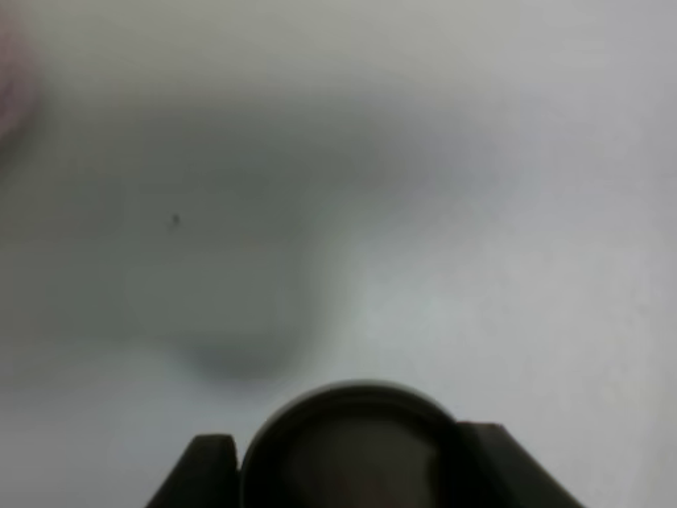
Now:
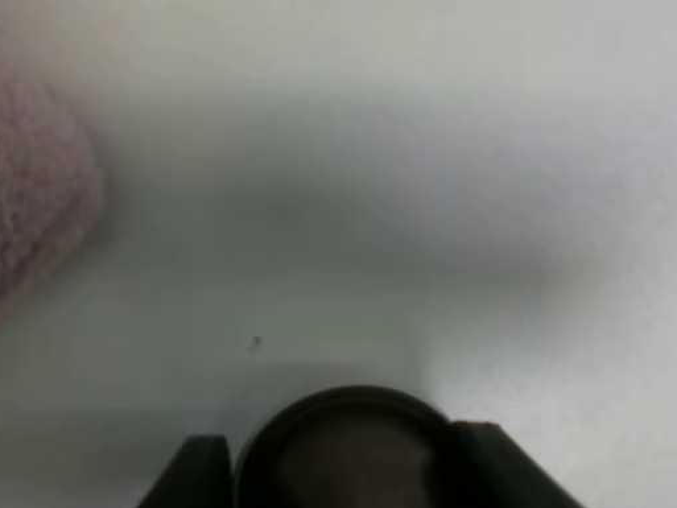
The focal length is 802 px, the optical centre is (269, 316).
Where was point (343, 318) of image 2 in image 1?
[248, 202]
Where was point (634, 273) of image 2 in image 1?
[488, 162]
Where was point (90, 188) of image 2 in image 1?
[23, 79]
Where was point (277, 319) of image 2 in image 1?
[192, 204]
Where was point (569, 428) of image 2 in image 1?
[439, 294]
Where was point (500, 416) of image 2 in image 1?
[382, 285]
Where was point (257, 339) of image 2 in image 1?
[175, 221]
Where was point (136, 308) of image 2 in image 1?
[70, 194]
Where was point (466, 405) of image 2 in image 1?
[353, 276]
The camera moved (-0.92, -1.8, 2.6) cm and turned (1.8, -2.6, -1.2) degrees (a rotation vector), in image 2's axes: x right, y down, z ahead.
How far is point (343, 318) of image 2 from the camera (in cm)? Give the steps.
Match in image 1: (248, 202)
Lens distortion: small
Without the rotation = (248, 202) rotated by (-1.8, 2.6, 1.2) degrees = (287, 228)
Parallax in y = 228 − 318 = -90 px
Pixels from centre = 228 − 316 = -88 px
Depth = (focal length × move down − pixels from centre × move ahead) ÷ parallax = (802 × (-1.8) − (-88) × 2.6) ÷ (-90) = (-1443.6 − (-228.8)) ÷ (-90) = -1214.8 ÷ (-90) = 13.5 cm
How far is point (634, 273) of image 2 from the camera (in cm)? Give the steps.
Match in image 1: (488, 162)
Lens distortion: small
Without the rotation = (488, 162) rotated by (-1.8, 2.6, 1.2) degrees = (529, 191)
Parallax in x = 529 − 634 = -105 px
Pixels from centre = 529 − 269 = 260 px
Depth = (focal length × move right − pixels from centre × move ahead) ÷ parallax = (802 × (-0.92) − 260 × 2.6) ÷ (-105) = (-737.84 − 676) ÷ (-105) = -1413.84 ÷ (-105) = 13.5 cm
